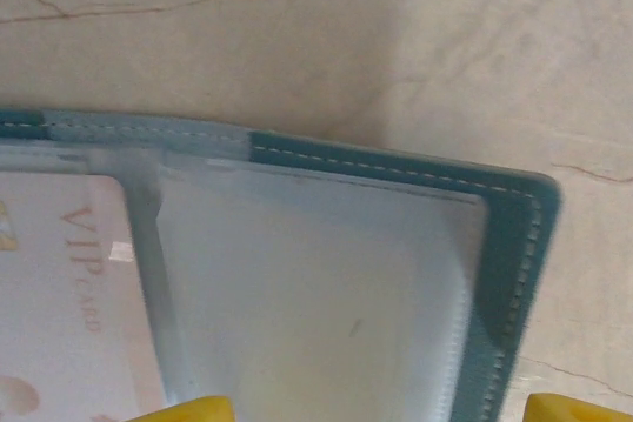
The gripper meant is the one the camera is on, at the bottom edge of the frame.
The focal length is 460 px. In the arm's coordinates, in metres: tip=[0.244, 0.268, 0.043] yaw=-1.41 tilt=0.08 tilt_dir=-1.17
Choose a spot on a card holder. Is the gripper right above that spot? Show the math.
Card holder: pixel (341, 289)
Where the gripper would land: (368, 334)
Error right in the image ≈ -0.007 m
Error up in the image ≈ 0.014 m
Image right, in the arm's axes = (cos(yaw), sin(yaw)) = (cos(-1.41), sin(-1.41)) = (0.160, -0.987)
Image up, in the arm's axes = (-sin(yaw), cos(yaw)) = (0.987, 0.160)
Move = error right × image right + error up × image up = -0.007 × (0.160, -0.987) + 0.014 × (0.987, 0.160) = (0.013, 0.009) m
New position = tip + move = (0.244, 0.268) + (0.013, 0.009) = (0.257, 0.277) m
Length of the move = √(0.013² + 0.009²) = 0.016 m
Lined up (within 0.02 m)? 0.016 < 0.02, so yes
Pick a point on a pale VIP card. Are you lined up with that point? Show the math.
Pale VIP card: pixel (79, 373)
Where the gripper would land: (368, 334)
Error right in the image ≈ -0.075 m
Error up in the image ≈ -0.008 m
Image right, in the arm's axes = (cos(yaw), sin(yaw)) = (cos(-1.41), sin(-1.41)) = (0.160, -0.987)
Image up, in the arm's axes = (-sin(yaw), cos(yaw)) = (0.987, 0.160)
Move = error right × image right + error up × image up = -0.075 × (0.160, -0.987) + (-0.008) × (0.987, 0.160) = (-0.020, 0.073) m
New position = tip + move = (0.244, 0.268) + (-0.020, 0.073) = (0.224, 0.341) m
Length of the move = √((-0.020)² + 0.073²) = 0.076 m
Lined up (within 0.02 m)? 0.076 ≥ 0.02, so no
